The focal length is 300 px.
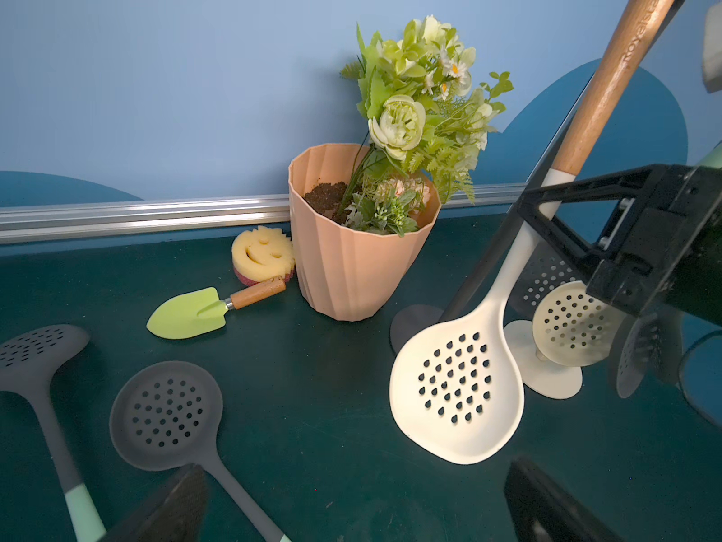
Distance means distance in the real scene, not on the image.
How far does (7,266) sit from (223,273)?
0.880 ft

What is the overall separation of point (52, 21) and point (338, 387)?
0.461 meters

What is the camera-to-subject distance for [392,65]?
0.946ft

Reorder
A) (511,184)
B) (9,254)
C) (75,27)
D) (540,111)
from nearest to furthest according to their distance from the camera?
(75,27)
(9,254)
(540,111)
(511,184)

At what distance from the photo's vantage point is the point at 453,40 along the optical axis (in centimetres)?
31.4

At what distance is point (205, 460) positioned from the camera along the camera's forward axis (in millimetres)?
297

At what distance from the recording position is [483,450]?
0.227 m

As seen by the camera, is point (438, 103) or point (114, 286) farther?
point (114, 286)

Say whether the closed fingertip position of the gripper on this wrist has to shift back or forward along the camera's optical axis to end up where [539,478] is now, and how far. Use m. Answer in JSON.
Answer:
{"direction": "back", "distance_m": 0.017}

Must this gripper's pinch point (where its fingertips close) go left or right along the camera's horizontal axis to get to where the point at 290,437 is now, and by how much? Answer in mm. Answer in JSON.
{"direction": "left", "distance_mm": 80}

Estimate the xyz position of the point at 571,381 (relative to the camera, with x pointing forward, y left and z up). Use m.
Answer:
(0.482, -0.337, -0.167)

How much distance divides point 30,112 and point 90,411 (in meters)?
0.310

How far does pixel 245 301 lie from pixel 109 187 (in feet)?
0.760

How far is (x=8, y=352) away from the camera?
296mm

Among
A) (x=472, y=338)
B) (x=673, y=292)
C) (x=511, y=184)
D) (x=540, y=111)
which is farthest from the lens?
(x=511, y=184)

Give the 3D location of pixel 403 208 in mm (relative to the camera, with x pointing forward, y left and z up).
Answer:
(359, -48, 66)

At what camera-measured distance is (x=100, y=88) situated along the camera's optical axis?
34.6cm

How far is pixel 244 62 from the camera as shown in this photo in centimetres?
38.4

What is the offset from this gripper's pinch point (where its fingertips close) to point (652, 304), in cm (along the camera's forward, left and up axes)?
(6.7, -15.2, 4.1)

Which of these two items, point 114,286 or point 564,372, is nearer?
point 114,286

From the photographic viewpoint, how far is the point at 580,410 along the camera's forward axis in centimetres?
45.8

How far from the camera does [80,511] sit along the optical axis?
24.2 cm

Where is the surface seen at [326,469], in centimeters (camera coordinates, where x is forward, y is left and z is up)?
(32.7, 4.0, -21.0)

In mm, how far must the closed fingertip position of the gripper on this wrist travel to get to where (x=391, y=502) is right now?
296

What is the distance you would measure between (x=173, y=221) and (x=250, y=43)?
0.240 meters

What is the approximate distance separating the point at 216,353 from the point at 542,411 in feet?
1.537
